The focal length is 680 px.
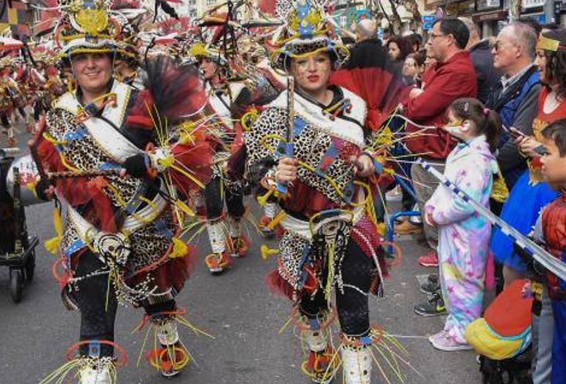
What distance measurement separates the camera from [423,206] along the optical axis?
15.7 feet

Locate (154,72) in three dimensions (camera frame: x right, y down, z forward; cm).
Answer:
(-67, -63, 358)

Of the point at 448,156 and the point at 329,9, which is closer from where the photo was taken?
the point at 329,9

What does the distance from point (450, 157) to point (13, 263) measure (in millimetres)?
3596

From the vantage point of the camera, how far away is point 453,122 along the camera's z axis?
429cm

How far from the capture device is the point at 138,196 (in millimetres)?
3688

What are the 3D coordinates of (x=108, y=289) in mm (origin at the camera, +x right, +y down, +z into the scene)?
(-914, 512, 3670)

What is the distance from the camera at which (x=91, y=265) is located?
3.65m

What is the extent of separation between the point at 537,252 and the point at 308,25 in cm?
161

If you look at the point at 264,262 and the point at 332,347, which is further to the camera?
the point at 264,262

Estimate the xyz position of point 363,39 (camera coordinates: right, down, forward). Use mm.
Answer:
(498, -946, 4165)

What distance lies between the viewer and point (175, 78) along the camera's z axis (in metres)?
3.62

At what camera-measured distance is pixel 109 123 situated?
3.57 m

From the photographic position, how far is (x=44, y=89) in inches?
709

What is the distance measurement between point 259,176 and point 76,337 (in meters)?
2.23

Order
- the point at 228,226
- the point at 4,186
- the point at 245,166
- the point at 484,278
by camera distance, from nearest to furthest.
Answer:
the point at 245,166 < the point at 484,278 < the point at 4,186 < the point at 228,226

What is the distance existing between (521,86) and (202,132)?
227 cm

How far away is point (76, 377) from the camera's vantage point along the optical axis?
4.33m

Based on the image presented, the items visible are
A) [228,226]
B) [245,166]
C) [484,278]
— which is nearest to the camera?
[245,166]

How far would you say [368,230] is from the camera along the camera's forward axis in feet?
11.8

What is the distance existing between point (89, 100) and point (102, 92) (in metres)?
0.08

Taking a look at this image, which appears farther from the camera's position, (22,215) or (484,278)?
(22,215)

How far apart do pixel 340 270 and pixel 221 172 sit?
204 centimetres
